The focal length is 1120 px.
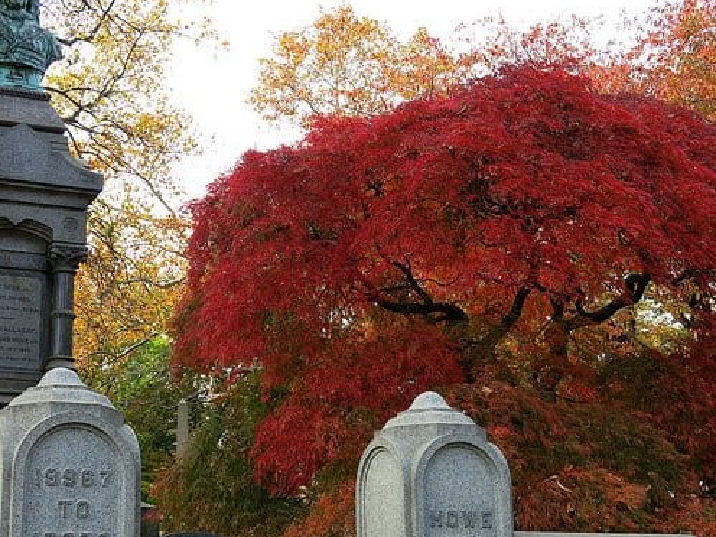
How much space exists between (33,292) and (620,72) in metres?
17.2

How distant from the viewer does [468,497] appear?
25.2 ft

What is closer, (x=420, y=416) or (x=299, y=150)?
(x=420, y=416)

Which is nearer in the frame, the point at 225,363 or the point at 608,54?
the point at 225,363

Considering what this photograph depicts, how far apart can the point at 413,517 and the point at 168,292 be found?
17.6 m

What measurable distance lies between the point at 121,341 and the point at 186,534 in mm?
16138

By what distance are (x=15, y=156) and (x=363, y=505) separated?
6188 mm

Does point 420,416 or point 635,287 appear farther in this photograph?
point 635,287

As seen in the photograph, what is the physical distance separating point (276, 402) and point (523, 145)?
17.3 feet

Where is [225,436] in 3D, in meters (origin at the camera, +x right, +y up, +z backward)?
(-2.07, -2.64, -17.53)

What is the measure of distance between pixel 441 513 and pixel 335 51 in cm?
2410

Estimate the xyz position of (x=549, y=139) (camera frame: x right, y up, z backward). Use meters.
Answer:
(2.04, 1.38, -12.05)

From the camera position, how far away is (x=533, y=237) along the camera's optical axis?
11.7 meters

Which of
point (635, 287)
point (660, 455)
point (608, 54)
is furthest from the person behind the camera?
point (608, 54)

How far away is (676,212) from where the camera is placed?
11629mm

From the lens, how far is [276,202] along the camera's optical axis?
12.3 m

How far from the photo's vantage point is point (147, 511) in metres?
15.7

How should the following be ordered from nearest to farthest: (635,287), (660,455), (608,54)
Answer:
(660,455) < (635,287) < (608,54)

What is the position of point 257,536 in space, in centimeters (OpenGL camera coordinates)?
(-149, -396, -1655)

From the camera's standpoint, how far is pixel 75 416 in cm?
665

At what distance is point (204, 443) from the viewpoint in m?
17.5

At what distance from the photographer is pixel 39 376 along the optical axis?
11745 millimetres

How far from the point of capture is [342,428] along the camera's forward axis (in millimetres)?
11120
